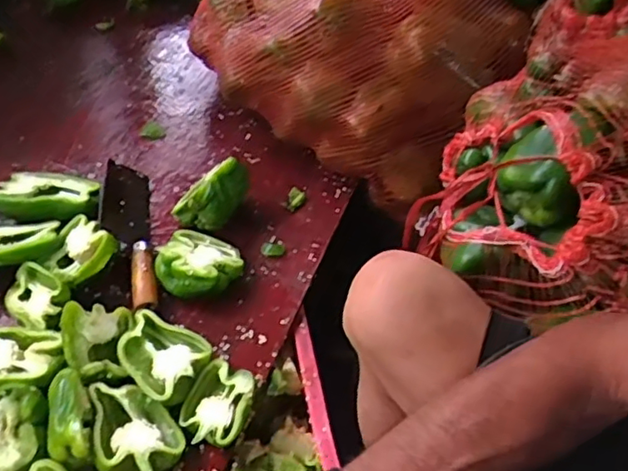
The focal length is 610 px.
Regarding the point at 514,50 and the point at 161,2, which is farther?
the point at 161,2

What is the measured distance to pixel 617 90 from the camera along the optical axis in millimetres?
539

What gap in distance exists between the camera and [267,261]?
0.727 meters

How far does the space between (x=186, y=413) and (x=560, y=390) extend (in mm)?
358

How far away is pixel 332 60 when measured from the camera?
2.393 feet

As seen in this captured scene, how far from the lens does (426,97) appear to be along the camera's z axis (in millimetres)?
730

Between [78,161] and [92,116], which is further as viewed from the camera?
[92,116]

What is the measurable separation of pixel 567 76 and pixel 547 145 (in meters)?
0.089

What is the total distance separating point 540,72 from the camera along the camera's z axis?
59.8 centimetres

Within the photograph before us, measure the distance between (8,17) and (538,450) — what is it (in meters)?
0.944

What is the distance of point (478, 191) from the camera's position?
0.591m

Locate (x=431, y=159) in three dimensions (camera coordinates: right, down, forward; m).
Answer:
(0.141, -0.092, 0.736)

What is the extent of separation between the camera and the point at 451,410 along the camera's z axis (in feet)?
1.266

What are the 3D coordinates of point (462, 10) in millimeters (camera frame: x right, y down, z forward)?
(181, -274, 743)

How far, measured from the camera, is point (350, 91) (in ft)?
2.407

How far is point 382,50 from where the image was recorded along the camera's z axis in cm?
73.2

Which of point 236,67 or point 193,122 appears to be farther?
point 193,122

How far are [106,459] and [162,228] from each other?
29.1cm

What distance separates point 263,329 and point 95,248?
0.677 ft

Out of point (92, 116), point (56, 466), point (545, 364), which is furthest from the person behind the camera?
point (92, 116)

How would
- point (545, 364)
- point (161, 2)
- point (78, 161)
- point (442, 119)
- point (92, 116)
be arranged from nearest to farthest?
point (545, 364), point (442, 119), point (78, 161), point (92, 116), point (161, 2)

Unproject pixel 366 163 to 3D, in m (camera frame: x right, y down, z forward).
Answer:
(0.065, -0.089, 0.757)

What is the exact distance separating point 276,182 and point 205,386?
0.303 meters
